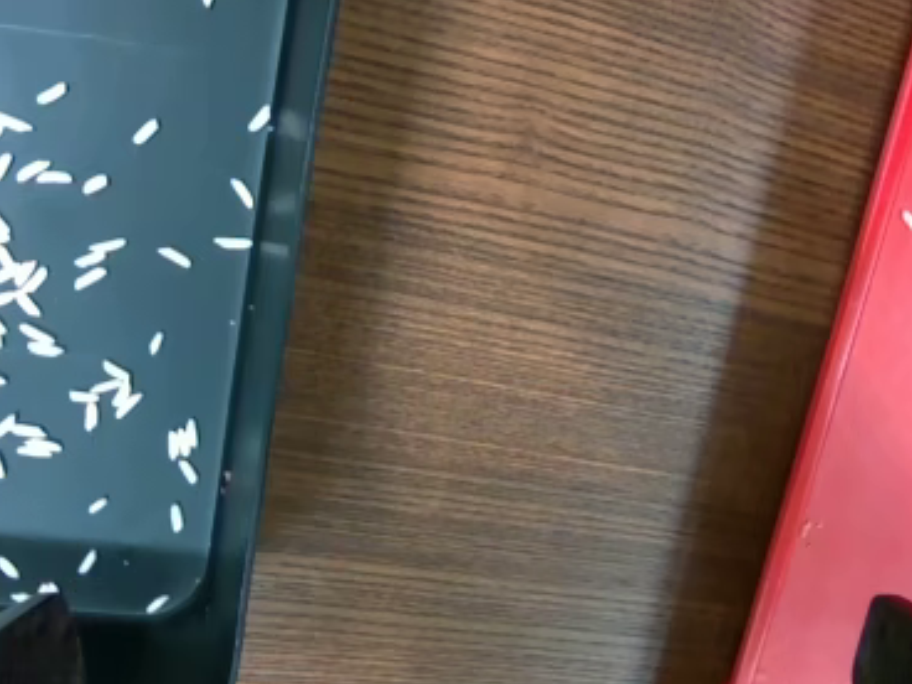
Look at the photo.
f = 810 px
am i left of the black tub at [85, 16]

No

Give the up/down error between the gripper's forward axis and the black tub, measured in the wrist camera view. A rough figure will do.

Shift 63 mm up to line up.

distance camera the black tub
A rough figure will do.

Depth: 151 mm.

